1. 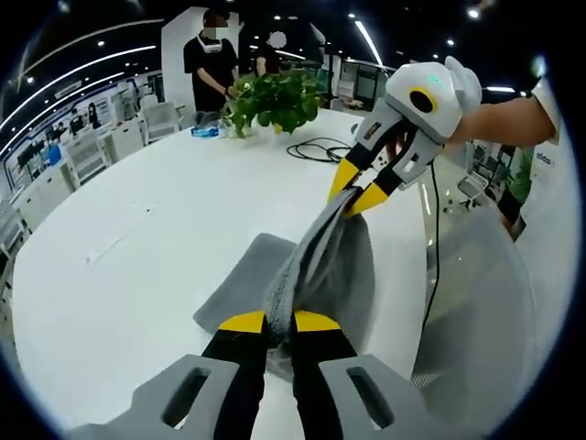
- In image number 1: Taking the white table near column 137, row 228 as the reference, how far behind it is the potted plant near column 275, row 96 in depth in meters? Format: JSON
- {"value_m": 0.222}
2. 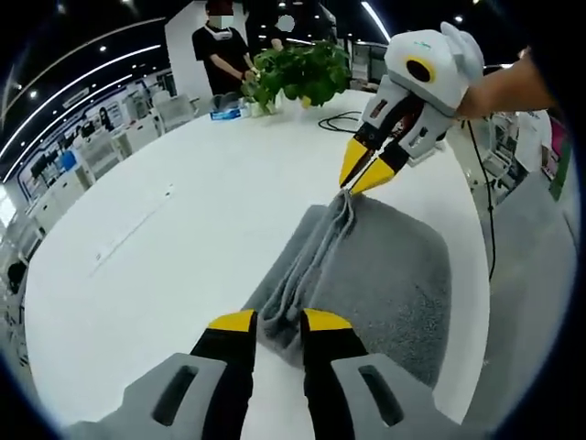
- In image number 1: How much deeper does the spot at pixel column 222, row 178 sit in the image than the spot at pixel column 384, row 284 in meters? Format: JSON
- {"value_m": 0.219}
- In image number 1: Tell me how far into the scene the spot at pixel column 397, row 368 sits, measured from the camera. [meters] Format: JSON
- {"value_m": 0.171}
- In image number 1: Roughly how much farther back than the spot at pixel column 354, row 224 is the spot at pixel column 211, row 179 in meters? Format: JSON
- {"value_m": 0.278}
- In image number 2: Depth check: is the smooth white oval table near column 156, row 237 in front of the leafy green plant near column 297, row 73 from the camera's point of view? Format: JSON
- {"value": true}
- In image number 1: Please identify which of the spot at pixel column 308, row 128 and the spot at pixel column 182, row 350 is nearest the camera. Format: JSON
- {"value": "spot at pixel column 182, row 350"}
